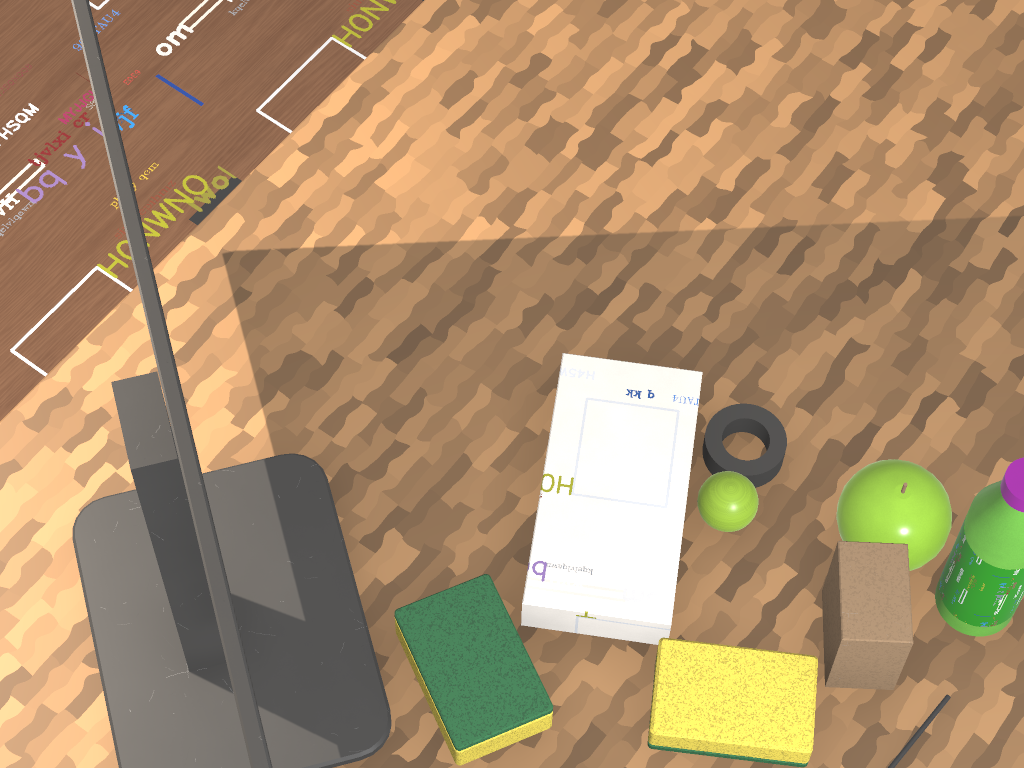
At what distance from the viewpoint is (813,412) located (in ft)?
4.89

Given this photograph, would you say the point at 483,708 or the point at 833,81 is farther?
the point at 833,81

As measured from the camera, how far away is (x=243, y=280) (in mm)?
1537

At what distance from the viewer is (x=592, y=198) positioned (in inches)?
62.08

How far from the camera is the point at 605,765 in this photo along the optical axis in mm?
1360

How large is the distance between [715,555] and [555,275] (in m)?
0.24

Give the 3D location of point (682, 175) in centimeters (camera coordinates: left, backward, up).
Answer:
(-12.3, -158.8, 15.1)

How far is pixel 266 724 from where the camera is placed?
1.36 m

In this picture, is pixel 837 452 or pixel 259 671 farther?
pixel 837 452

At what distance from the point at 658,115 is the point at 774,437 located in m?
0.29

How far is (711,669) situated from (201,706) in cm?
31.8

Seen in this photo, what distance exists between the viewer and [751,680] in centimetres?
136.1

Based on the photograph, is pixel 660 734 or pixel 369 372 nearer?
pixel 660 734

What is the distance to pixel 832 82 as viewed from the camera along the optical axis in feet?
5.36

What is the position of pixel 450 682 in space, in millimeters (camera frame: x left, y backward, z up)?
(38, -1353, -184)

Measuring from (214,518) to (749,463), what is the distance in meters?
0.35

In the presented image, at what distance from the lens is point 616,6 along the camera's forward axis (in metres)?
1.67
